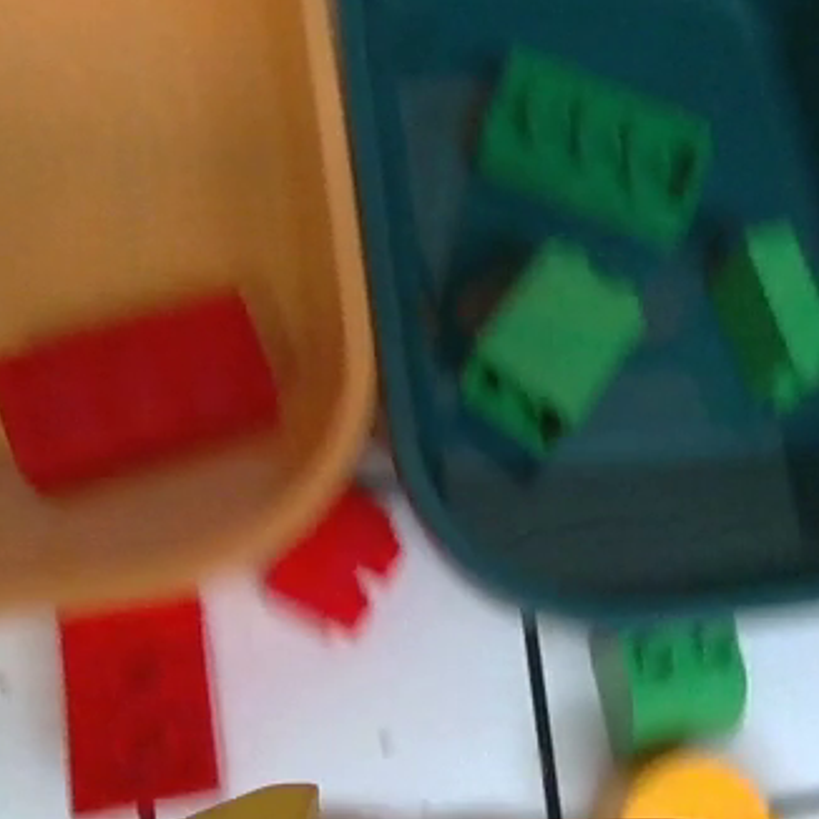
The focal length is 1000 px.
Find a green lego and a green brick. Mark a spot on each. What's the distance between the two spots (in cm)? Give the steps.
Green lego: at (576, 139), depth ≈ 29.2 cm
Green brick: at (772, 312), depth ≈ 27.9 cm
Difference in the image plane ≈ 7.6 cm
Depth difference = 29.2 - 27.9 = 1.3 cm
Total distance = sqrt(difference in the image plane^2 + depth difference^2) = sqrt(7.6^2 + 1.3^2) = 7.7 cm
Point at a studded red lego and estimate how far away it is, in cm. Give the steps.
Pixel: (136, 390)
Opposite edges: (6, 431), (263, 350)
Apparent span = sqrt((263 - 6)^2 + (431 - 350)^2) = 269 px
True span ≈ 6.3 cm
Distance = focal length * true span / apparent span = 1000 * 6.3 / 269 = 23.4 cm
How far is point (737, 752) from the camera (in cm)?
27.5
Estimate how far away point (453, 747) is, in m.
0.26
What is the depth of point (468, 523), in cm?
27.3
